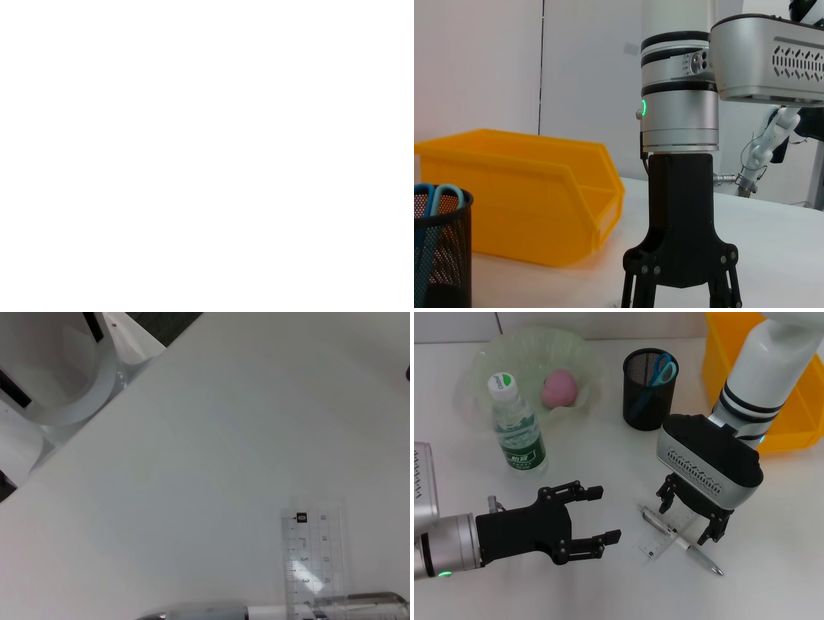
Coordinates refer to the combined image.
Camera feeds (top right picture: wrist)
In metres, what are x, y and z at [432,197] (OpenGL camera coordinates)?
(-0.157, -0.036, -0.340)

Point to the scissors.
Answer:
(436, 195)

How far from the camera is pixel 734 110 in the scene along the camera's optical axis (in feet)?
7.357

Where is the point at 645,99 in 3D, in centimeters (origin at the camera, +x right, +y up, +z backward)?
(2.1, 3.6, -25.4)

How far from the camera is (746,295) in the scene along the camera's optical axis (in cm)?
40.5

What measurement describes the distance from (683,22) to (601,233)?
0.254m

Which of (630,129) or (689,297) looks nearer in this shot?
(689,297)

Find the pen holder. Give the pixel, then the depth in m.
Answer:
[442, 257], 0.298 m

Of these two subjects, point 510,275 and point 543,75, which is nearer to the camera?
point 510,275

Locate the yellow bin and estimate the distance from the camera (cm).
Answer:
(523, 193), 41.0 cm

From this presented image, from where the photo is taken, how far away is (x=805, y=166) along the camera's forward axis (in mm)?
2272

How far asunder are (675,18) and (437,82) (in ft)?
1.440

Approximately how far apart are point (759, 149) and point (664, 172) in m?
1.676

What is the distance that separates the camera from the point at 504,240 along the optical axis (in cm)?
43.4

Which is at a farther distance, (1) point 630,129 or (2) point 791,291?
(1) point 630,129

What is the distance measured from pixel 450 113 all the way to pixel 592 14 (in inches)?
14.33

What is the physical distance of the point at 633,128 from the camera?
2.692 ft

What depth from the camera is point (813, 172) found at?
1960mm

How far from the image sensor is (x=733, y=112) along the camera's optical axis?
2247 mm

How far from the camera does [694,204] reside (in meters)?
0.249
